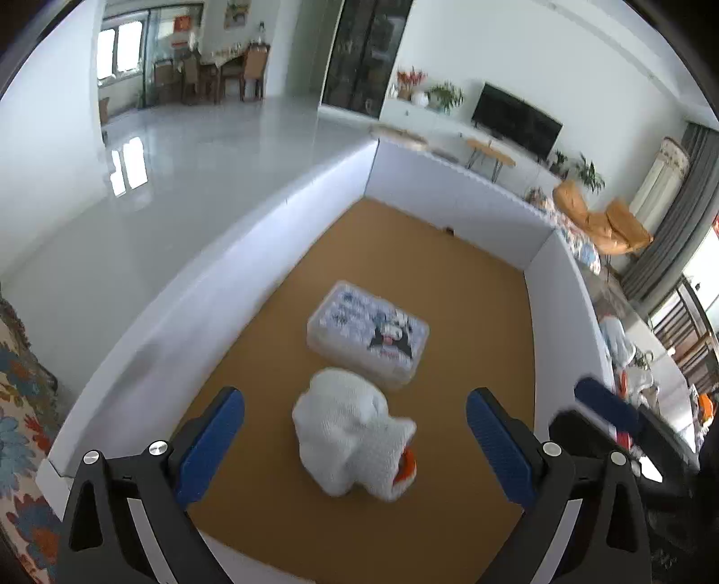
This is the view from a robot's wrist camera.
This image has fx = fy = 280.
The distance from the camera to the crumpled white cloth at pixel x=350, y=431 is 6 in.
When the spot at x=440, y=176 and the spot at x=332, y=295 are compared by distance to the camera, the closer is the spot at x=332, y=295.
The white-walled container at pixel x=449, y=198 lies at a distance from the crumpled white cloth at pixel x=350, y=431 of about 14 in.
